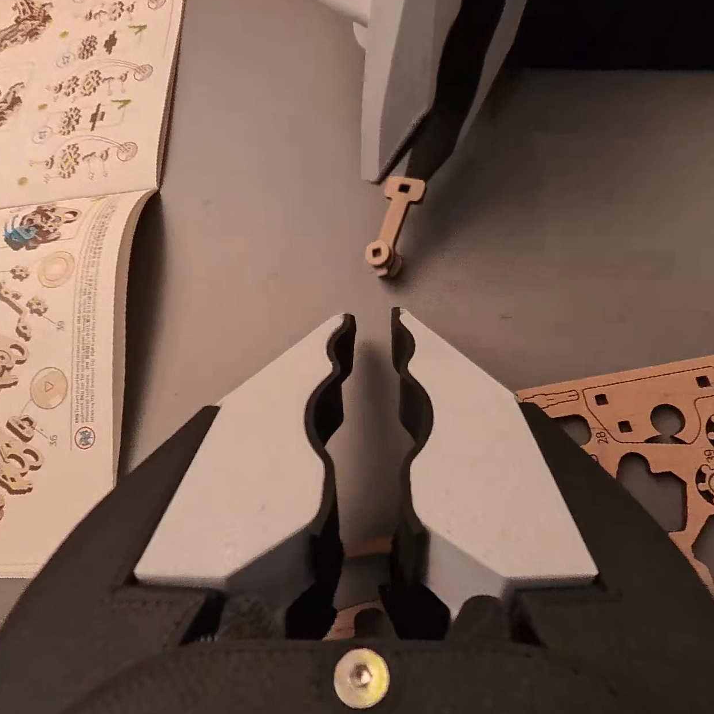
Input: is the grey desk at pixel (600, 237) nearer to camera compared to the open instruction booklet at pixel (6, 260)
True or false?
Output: true
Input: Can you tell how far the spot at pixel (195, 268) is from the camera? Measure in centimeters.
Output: Roughly 18.5cm.
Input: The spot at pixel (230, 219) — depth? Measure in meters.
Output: 0.189m from the camera.
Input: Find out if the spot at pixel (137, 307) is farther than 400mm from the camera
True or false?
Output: false
